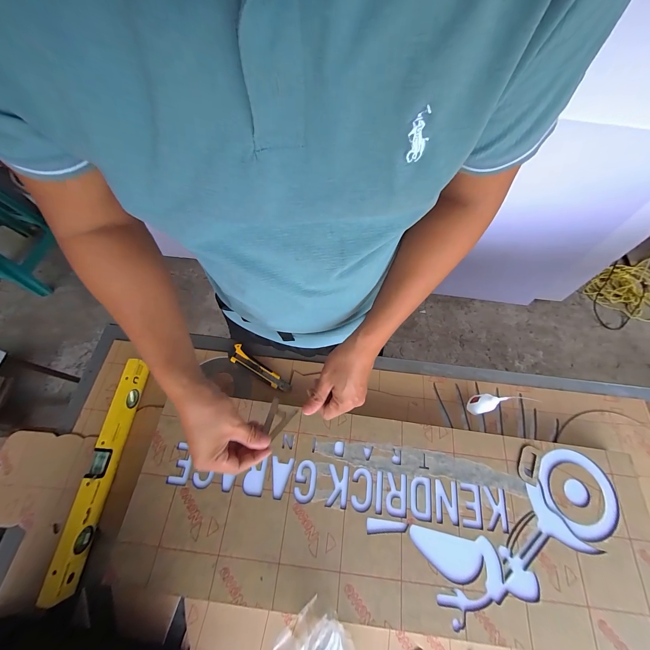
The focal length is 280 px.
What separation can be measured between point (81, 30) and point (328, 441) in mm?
551

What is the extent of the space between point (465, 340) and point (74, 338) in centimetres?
208.1

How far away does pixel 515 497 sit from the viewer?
50.0 centimetres

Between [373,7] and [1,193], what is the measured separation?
220.8 cm

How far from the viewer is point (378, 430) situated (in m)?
0.537

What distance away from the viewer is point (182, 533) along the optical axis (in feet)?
1.500

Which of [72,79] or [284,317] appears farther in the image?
[284,317]

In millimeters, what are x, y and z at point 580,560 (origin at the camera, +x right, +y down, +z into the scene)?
(435, 401, 470)

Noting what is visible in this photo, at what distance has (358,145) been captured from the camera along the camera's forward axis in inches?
7.69

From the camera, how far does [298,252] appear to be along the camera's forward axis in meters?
0.292

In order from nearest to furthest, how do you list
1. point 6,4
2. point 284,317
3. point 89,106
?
point 6,4
point 89,106
point 284,317

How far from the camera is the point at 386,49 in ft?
0.500

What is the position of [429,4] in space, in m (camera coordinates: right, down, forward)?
(0.053, -0.163, 0.139)

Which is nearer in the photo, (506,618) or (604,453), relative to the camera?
(506,618)

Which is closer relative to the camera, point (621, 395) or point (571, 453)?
point (571, 453)

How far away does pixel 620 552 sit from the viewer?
477 mm

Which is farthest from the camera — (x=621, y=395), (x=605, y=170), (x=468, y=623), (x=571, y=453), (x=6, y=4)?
(x=605, y=170)

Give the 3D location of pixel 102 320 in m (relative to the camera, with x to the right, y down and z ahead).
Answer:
(-1.209, -0.022, 1.497)

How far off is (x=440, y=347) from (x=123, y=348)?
1.379 meters

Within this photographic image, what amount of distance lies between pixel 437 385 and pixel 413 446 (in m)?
0.159

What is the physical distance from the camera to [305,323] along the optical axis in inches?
15.52

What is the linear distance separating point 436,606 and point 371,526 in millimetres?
144

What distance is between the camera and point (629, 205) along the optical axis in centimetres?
113.4
